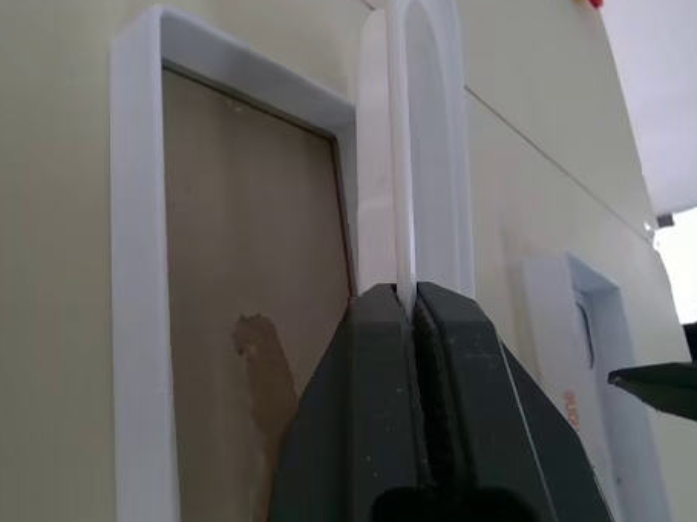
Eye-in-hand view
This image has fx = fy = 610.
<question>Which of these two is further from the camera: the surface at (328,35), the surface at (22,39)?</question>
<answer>the surface at (328,35)</answer>
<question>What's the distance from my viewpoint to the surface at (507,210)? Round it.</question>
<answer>about 14 in</answer>
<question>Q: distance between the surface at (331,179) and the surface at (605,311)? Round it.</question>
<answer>about 10 in</answer>
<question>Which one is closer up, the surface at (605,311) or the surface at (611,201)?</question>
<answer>the surface at (605,311)</answer>
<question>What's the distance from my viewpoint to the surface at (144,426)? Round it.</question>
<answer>about 5 in</answer>
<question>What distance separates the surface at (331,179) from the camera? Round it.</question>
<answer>about 8 in</answer>
